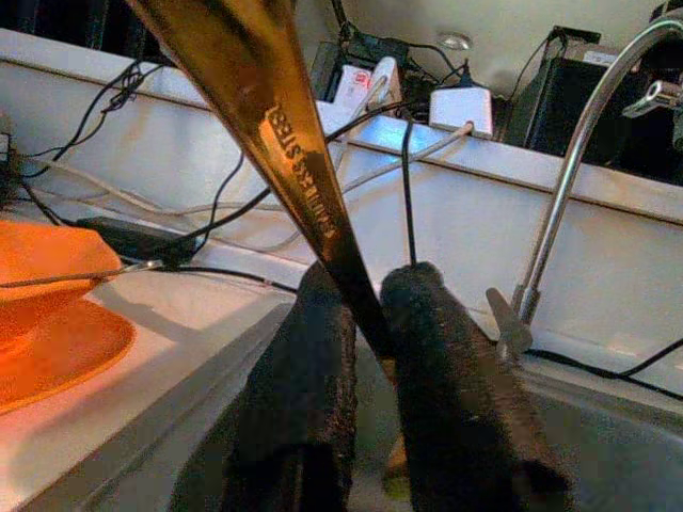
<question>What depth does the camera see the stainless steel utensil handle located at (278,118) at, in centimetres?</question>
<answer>5.9 cm</answer>
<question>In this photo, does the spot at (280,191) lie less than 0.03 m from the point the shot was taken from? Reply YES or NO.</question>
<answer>NO</answer>
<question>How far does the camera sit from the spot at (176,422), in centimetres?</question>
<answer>23.4 cm</answer>
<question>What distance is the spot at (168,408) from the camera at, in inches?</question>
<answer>9.8 in</answer>
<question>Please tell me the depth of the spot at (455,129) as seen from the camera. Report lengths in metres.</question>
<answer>0.473 m</answer>
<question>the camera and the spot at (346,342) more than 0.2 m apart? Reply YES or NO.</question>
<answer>NO</answer>
